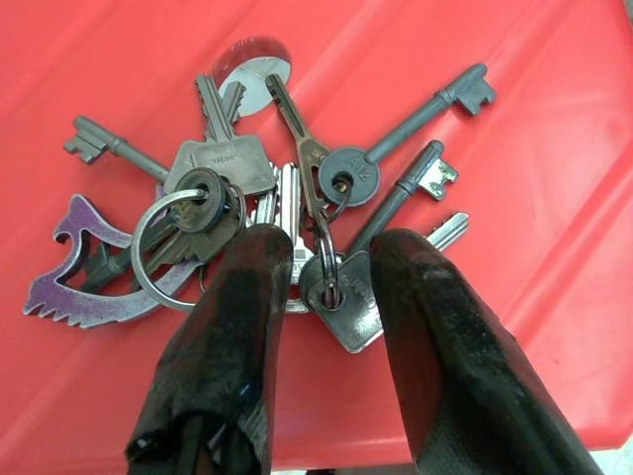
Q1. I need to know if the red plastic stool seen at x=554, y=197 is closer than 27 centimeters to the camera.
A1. yes

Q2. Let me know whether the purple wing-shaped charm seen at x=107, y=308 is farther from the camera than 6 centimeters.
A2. yes

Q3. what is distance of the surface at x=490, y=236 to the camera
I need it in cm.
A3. roughly 11.9 centimeters

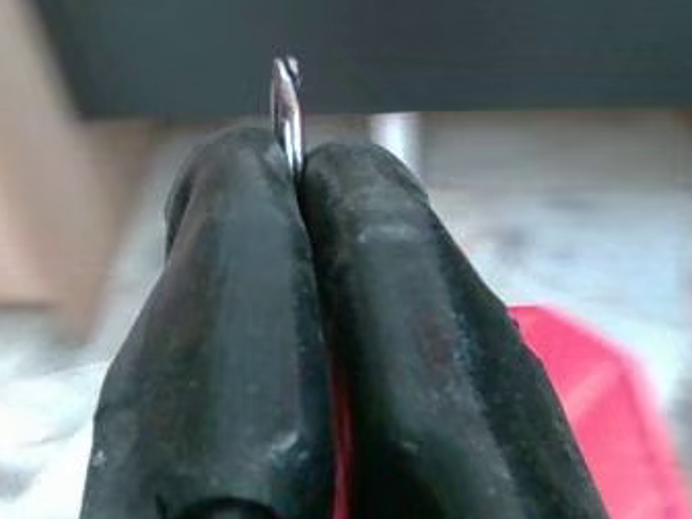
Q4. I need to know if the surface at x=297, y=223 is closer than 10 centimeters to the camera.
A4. yes

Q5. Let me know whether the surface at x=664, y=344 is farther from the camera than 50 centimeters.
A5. yes

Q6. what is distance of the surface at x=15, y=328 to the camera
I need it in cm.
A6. roughly 97.6 centimeters

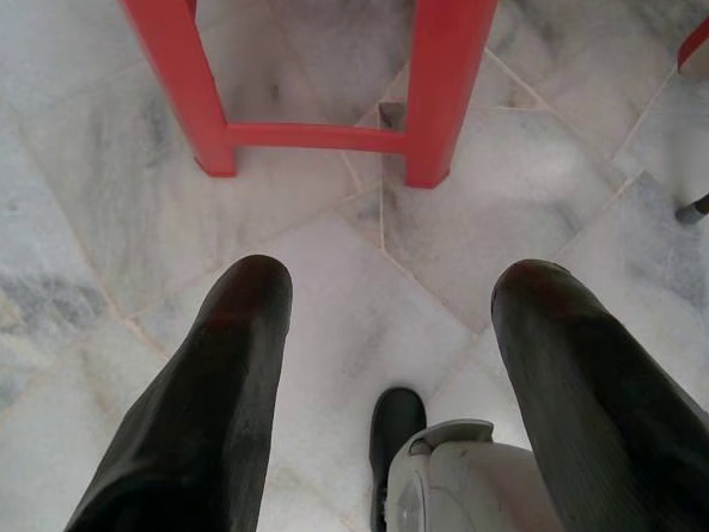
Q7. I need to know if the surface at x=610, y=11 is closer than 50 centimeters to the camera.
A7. no

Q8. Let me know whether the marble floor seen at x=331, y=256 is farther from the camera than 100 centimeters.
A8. no

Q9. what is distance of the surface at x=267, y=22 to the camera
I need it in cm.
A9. roughly 68.1 centimeters

